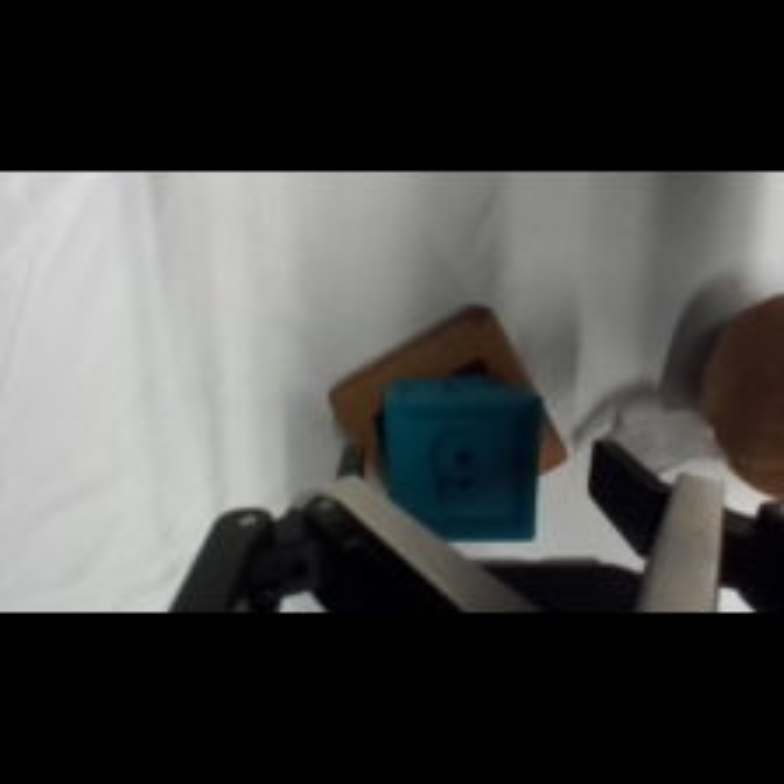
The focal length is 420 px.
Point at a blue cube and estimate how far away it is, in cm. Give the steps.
Position in the image: (460, 449)
Opposite edges: (386, 460), (537, 460)
Apparent size = 537 − 386 = 151 px
Actual size ≈ 5.9 cm
Depth = focal length × actual size / apparent size = 420 × 5.9 / 151 = 16.4 cm
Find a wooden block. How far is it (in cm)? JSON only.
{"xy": [470, 341], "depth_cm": 19.5}
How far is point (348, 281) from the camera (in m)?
0.226
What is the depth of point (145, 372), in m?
0.236
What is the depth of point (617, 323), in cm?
22.8
